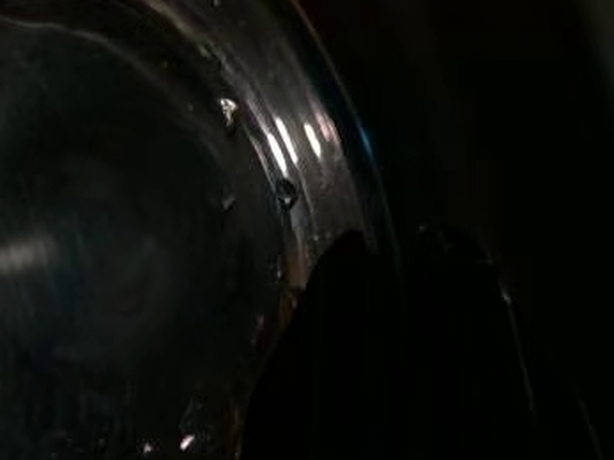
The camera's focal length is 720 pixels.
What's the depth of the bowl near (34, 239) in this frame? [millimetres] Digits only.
140
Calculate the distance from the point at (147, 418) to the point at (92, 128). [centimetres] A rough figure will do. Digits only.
5
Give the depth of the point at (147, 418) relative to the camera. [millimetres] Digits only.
135
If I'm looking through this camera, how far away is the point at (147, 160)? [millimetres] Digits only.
133
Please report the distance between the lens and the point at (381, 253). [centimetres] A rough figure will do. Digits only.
10
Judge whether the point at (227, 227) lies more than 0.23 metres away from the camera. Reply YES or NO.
NO
